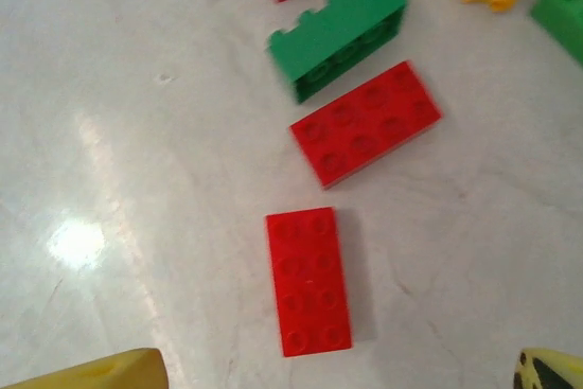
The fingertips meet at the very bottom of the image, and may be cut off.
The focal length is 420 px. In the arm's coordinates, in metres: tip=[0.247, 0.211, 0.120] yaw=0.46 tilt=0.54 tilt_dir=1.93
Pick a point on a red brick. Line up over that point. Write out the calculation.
Red brick: at (308, 280)
Spot straight below the gripper: (327, 312)
Gap right in the picture ~ -0.008 m
Gap up in the picture ~ 0.014 m
Picture right, in the arm's axes = (cos(yaw), sin(yaw)) = (cos(0.46), sin(0.46)) = (0.896, 0.444)
Picture up, in the arm's axes = (-sin(yaw), cos(yaw)) = (-0.444, 0.896)
Move = gap right * picture right + gap up * picture up = -0.008 * (0.896, 0.444) + 0.014 * (-0.444, 0.896) = (-0.013, 0.009) m
Goal = tip + move = (0.247, 0.211) + (-0.013, 0.009) = (0.234, 0.220) m
Distance to move = sqrt((-0.013)**2 + 0.009**2) = 0.016 m
Already lined up (within 0.02 m)? 0.016 < 0.02, so yes
